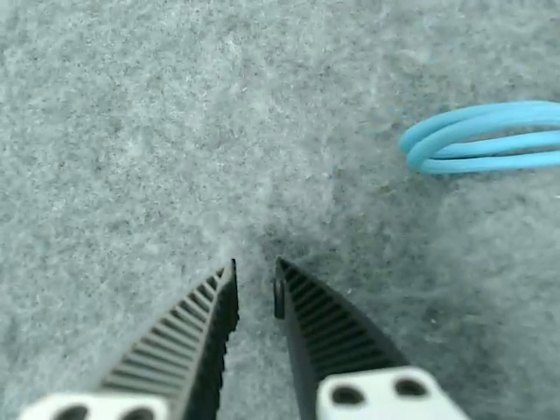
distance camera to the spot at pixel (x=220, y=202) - 6.5 inches.
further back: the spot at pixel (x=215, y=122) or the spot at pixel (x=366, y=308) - The spot at pixel (x=215, y=122).
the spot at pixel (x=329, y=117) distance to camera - 6.6 inches.
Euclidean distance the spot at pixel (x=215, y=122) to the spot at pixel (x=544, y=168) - 5.2 inches.
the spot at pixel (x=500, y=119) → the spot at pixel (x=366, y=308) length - 3.1 inches.
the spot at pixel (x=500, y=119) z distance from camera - 4.9 inches.
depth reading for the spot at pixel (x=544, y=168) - 5.9 inches.
